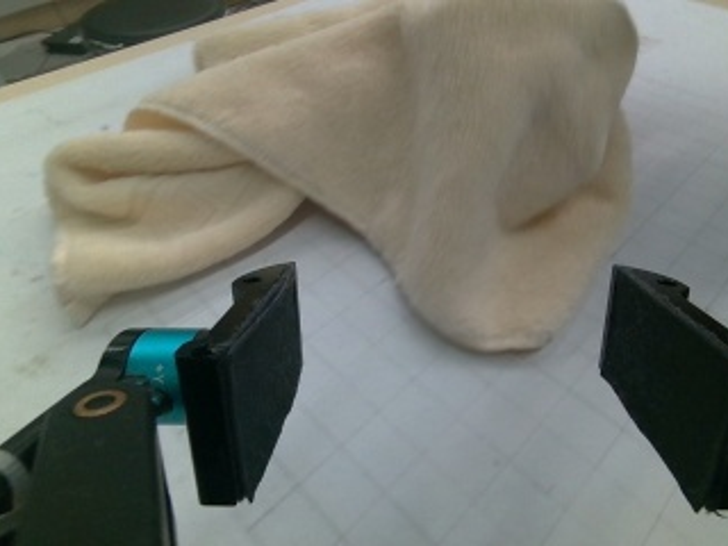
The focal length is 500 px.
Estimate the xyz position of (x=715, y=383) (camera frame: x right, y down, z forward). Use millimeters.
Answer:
(52, 16, 68)

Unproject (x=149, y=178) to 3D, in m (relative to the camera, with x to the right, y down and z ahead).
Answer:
(-0.105, -0.046, 0.251)

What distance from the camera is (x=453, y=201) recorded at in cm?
21.3

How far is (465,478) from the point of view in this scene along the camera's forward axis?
0.171m

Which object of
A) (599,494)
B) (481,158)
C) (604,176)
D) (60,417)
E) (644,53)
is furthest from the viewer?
(644,53)

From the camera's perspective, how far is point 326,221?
0.886ft

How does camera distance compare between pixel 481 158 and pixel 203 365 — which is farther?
pixel 481 158

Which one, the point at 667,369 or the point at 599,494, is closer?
the point at 667,369

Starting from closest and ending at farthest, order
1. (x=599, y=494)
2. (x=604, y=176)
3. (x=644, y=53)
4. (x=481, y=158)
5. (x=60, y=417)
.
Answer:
(x=60, y=417) → (x=599, y=494) → (x=481, y=158) → (x=604, y=176) → (x=644, y=53)

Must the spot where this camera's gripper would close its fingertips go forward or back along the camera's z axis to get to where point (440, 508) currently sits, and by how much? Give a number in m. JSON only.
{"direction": "forward", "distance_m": 0.053}

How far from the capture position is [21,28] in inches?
85.13

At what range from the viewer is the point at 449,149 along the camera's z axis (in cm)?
21.0

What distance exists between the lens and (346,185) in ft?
0.826

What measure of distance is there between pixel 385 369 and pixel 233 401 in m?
0.135

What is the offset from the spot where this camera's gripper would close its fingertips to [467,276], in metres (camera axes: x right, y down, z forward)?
(0.028, -0.006, 0.108)

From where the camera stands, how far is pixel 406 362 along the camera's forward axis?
0.206 m

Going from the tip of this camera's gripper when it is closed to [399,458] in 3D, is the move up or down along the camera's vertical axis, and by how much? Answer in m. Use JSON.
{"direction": "down", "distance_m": 0.060}

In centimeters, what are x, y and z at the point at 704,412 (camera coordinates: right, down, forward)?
(5.2, 2.1, 7.1)

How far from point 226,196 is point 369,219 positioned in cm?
7.3

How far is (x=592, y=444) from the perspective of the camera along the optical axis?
175 mm

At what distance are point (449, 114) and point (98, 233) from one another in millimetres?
175

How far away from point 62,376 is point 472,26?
0.729 ft

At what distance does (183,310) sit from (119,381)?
0.167 metres

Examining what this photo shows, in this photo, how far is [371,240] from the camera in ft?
0.828

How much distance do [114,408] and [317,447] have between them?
126 millimetres

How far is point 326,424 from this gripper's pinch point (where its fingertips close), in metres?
0.098

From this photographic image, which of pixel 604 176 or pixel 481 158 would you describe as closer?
pixel 481 158
